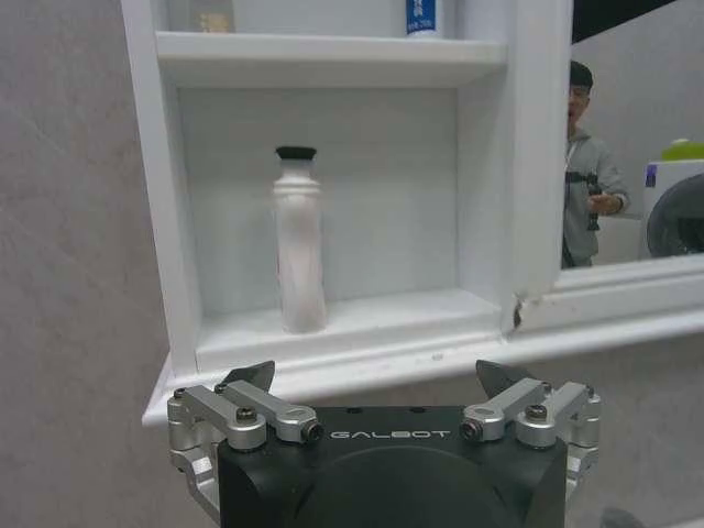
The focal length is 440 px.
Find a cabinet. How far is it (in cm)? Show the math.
Position in the image: (331, 58)
Edges: (408, 40), (425, 378)
Size in pixels = √((425 - 408)² + (378 - 40)²) = 338 px
Physical size ≈ 26.5 cm
Depth = focal length · physical size / size in pixels = 440 · 26.5 / 338 = 34.5 cm
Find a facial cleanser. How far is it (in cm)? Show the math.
Position in the image: (299, 240)
Edges: (294, 147), (303, 331)
Size in pixels = √((303 - 294)² + (331 - 147)²) = 184 px
Physical size ≈ 14.9 cm
Depth = focal length · physical size / size in pixels = 440 · 14.9 / 184 = 35.6 cm
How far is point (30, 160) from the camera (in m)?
0.372
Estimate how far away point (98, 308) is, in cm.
40.2
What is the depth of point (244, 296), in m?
0.429
